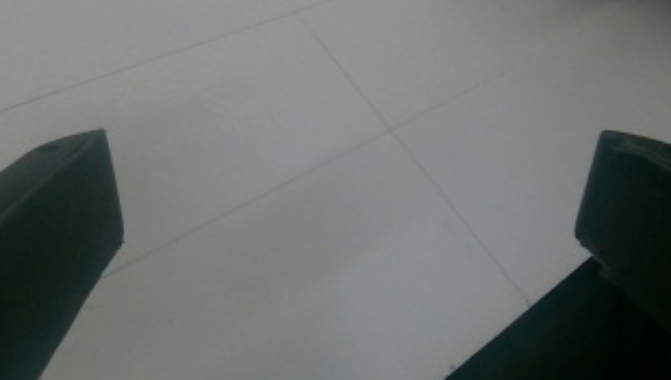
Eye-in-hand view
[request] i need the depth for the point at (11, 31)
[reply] around 224 millimetres
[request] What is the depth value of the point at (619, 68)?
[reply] around 311 millimetres
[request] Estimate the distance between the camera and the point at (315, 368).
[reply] around 184 millimetres
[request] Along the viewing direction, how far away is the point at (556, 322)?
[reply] around 217 millimetres
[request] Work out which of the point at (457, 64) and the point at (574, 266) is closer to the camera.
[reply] the point at (574, 266)
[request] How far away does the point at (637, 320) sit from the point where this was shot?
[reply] around 224 millimetres
